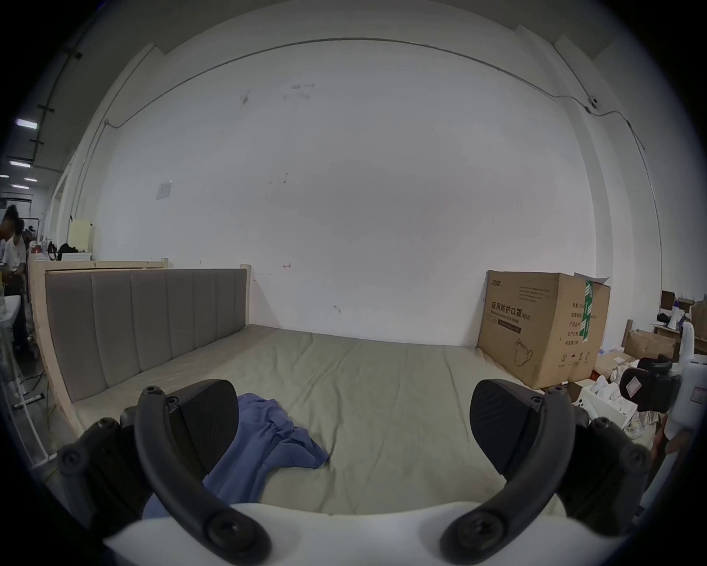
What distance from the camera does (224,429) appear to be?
2.51 inches

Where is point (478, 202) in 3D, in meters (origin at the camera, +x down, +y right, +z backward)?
(-0.522, 0.792, -1.120)

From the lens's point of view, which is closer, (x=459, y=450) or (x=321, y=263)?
(x=459, y=450)

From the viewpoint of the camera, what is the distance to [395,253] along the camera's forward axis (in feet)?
3.88

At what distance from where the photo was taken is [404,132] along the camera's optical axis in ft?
3.68

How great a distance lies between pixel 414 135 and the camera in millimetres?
1119

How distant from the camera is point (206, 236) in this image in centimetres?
123.6

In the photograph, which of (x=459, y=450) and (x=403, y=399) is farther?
(x=403, y=399)

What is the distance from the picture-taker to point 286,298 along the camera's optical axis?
1.23 m

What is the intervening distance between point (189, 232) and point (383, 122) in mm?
1611

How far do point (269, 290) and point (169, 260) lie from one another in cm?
99.9

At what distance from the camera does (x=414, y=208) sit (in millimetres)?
1156

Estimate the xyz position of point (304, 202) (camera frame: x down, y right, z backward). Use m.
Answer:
(-0.493, -0.299, -1.192)

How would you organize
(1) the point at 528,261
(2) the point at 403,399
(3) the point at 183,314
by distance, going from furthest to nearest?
(1) the point at 528,261
(3) the point at 183,314
(2) the point at 403,399

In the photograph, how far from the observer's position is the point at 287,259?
1.22 m

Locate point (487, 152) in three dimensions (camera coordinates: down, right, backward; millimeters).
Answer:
(-919, 935, -1083)

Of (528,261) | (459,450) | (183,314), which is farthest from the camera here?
(528,261)

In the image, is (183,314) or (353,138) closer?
(183,314)

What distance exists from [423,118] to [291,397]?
1727mm

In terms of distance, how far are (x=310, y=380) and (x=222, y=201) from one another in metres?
1.31

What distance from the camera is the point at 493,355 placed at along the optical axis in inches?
37.61

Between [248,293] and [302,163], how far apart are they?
0.91m

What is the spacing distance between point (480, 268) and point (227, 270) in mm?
1470
